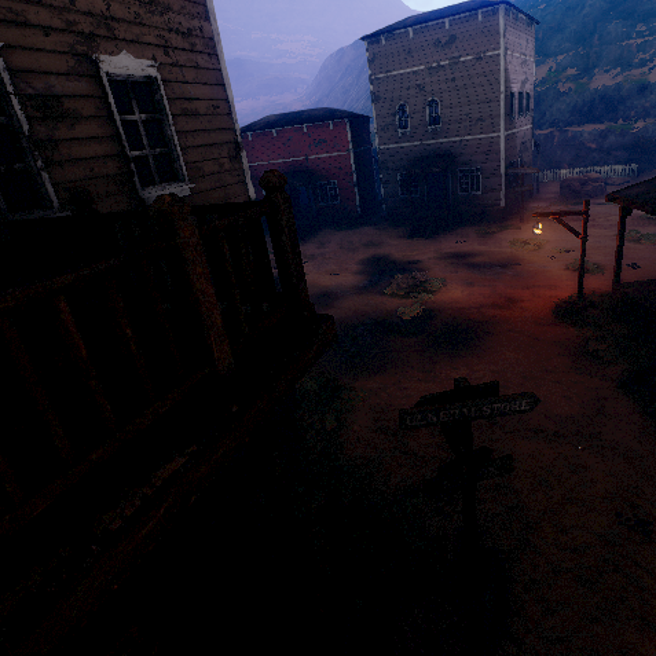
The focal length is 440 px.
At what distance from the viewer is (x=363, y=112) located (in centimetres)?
6857

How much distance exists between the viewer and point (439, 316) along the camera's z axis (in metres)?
14.8

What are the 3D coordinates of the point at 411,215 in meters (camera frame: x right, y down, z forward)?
(5.22, -6.97, 26.42)

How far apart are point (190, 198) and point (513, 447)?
24.4 feet

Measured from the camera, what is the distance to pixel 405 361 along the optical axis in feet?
41.1

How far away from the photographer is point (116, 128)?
18.1 feet

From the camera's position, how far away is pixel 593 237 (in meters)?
20.3

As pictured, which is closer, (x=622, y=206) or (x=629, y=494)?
(x=629, y=494)

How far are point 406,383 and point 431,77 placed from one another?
20.6m

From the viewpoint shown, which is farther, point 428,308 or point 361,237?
point 361,237

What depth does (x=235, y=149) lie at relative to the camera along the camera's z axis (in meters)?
7.52

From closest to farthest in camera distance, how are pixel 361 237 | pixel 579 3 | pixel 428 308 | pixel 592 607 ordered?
pixel 592 607 → pixel 428 308 → pixel 361 237 → pixel 579 3

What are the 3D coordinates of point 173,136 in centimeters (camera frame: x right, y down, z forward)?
(-211, -267, 628)

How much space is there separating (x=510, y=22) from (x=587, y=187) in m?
12.0

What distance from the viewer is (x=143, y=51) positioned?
5.83 metres

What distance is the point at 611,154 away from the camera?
34074mm

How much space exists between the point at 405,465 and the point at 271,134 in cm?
2657

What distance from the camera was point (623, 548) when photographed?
6286mm

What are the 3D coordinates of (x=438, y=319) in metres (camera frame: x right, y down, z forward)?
(3.78, -0.31, 14.64)

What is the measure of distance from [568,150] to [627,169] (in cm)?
601

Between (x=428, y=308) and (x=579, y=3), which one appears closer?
(x=428, y=308)

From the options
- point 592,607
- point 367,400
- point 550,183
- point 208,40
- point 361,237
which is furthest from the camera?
point 550,183

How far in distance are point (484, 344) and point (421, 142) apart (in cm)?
1796
